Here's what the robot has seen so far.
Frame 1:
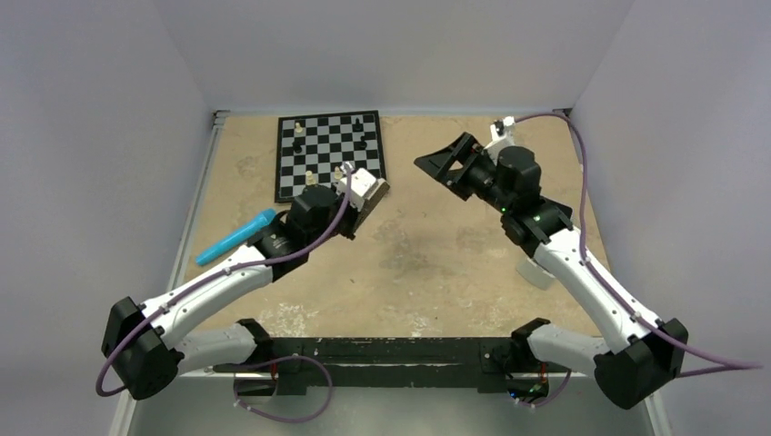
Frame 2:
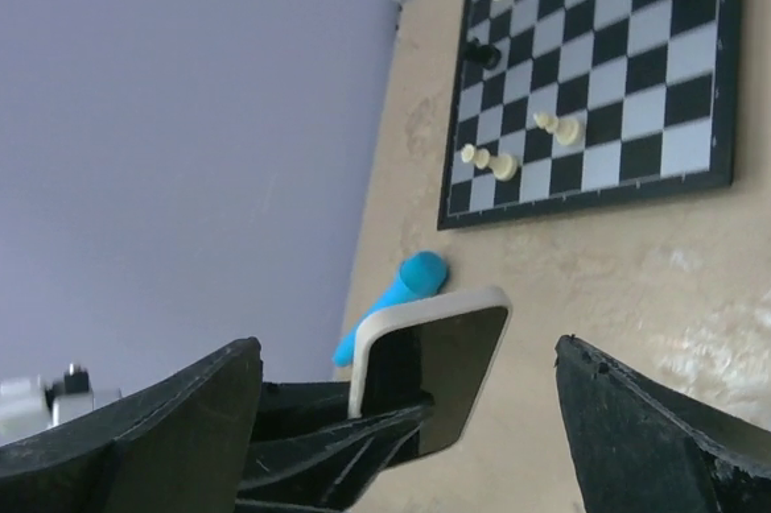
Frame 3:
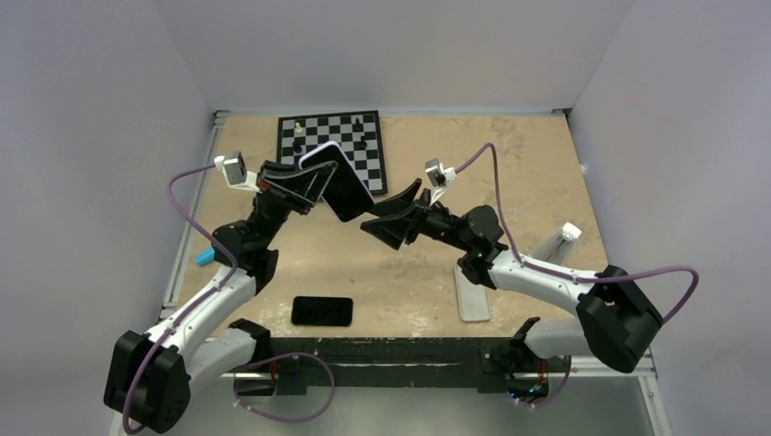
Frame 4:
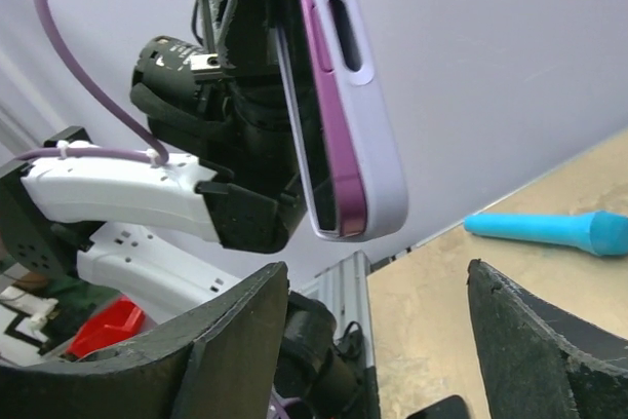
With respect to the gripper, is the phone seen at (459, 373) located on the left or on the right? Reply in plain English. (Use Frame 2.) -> That's right.
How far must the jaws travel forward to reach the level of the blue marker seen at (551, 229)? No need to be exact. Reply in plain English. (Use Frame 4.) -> The blue marker seen at (551, 229): 0.26 m.
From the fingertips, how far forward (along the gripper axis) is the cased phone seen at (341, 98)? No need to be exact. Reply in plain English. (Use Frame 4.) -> The cased phone seen at (341, 98) is 0.01 m ahead.
